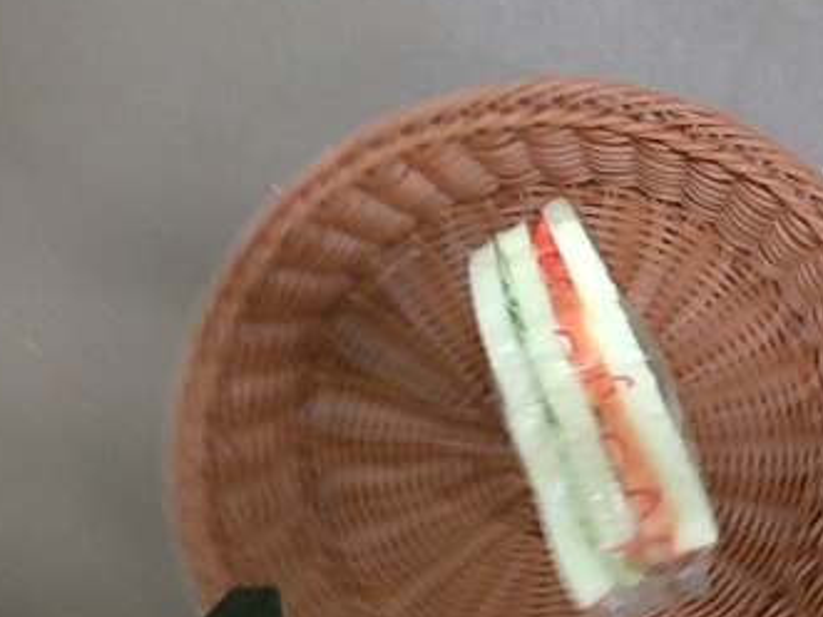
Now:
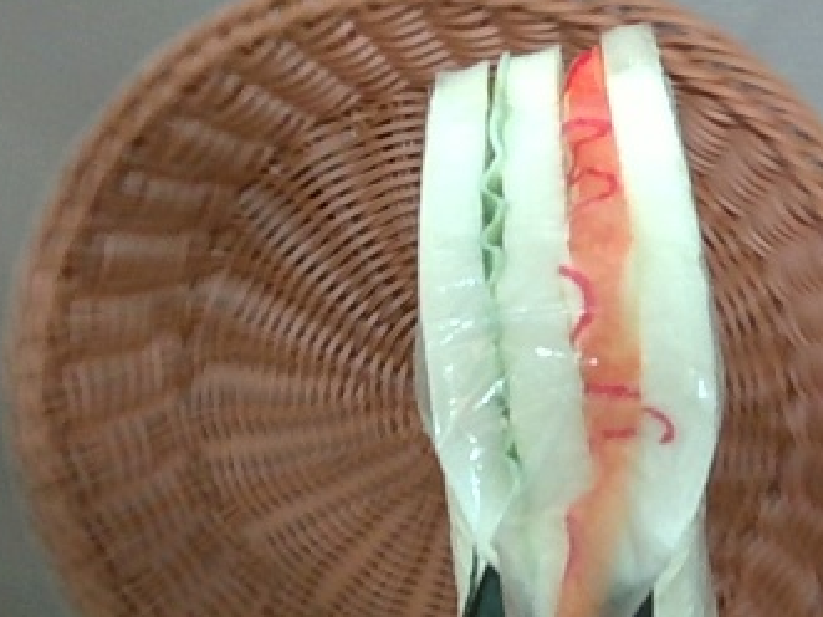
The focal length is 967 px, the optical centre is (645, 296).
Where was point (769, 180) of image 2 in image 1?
[771, 218]
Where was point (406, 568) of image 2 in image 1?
[530, 613]
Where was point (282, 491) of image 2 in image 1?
[412, 567]
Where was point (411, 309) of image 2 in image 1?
[493, 390]
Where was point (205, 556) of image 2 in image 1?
out of view
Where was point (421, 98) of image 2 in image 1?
[466, 212]
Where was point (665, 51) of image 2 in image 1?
[666, 133]
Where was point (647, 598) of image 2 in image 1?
moved
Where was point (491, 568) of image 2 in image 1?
moved
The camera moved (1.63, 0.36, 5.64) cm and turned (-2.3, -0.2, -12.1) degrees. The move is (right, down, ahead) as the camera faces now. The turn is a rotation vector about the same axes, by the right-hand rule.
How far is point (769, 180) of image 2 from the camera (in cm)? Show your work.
In image 1: (771, 218)
Lens distortion: small
Without the rotation = (771, 218) rotated by (2.3, 0.2, 12.1) degrees = (793, 208)
Parallax in y = 208 - 180 = 28 px
Pixels from centre = 208 - 296 = -88 px
Depth = (focal length × move down - pixels from centre × move ahead) / parallax = (967 × 0.36 - (-88) × 5.64) / 28 = (348.12 - (-496.32)) / 28 = 844.44 / 28 = 30.2 cm
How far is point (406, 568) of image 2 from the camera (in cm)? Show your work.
In image 1: (530, 613)
Lens distortion: small
Without the rotation = (530, 613) rotated by (2.3, 0.2, 12.1) degrees = (476, 540)
Parallax in x = 476 - 406 = 70 px
Pixels from centre = 476 - 645 = -169 px
Depth = (focal length × move right - pixels from centre × move ahead) / parallax = (967 × 1.63 - (-169) × 5.64) / 70 = (1576.21 - (-953.16)) / 70 = 2529.37 / 70 = 36.1 cm
